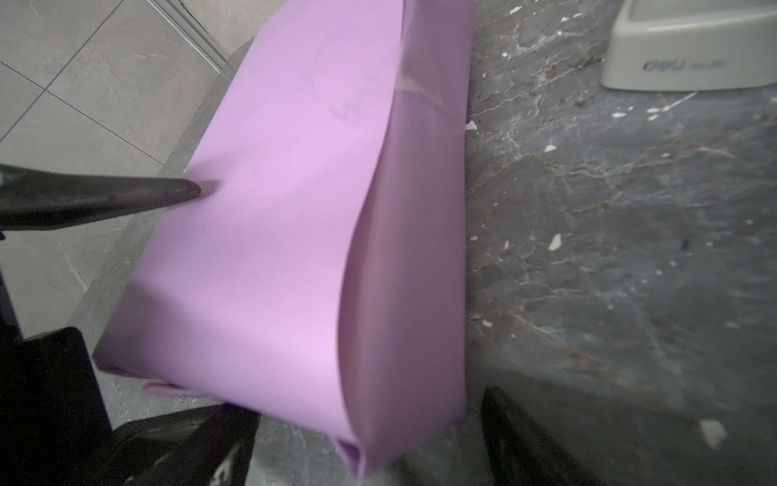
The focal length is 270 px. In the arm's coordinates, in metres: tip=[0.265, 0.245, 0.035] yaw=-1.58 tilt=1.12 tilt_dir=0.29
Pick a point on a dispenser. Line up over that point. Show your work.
Dispenser: at (689, 55)
Going straight down, the gripper lands at: (403, 403)
Error right in the image ≈ 0.128 m
Error up in the image ≈ 0.096 m
Image right, in the arm's axes = (cos(yaw), sin(yaw)) = (cos(-1.58), sin(-1.58)) = (-0.009, -1.000)
Image up, in the arm's axes = (-sin(yaw), cos(yaw)) = (1.000, -0.009)
Move = error right × image right + error up × image up = 0.128 × (-0.009, -1.000) + 0.096 × (1.000, -0.009) = (0.095, -0.129) m
Target = tip + move = (0.265, 0.245) + (0.095, -0.129) = (0.360, 0.116) m
Distance to move = √(0.095² + (-0.129)²) = 0.160 m
Lined up already (within 0.02 m)? 0.160 ≥ 0.02, so no
